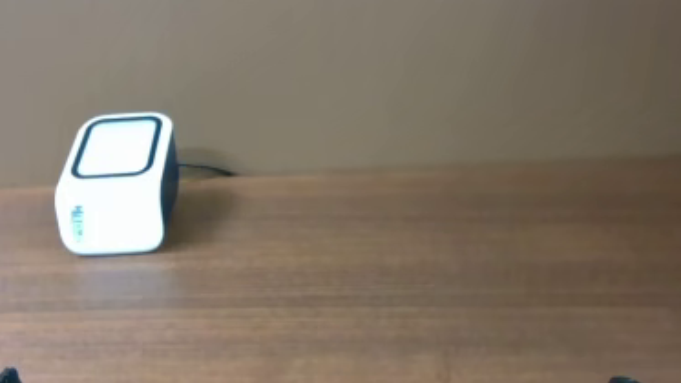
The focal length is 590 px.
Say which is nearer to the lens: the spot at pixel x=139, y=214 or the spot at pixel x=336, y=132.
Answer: The spot at pixel x=139, y=214.
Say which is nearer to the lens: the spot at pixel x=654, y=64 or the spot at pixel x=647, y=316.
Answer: The spot at pixel x=647, y=316.
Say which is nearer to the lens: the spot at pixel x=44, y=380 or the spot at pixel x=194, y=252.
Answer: The spot at pixel x=44, y=380.
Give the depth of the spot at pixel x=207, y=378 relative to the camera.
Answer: Around 365 mm.
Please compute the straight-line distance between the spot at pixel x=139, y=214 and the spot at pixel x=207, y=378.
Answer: Around 176 mm.
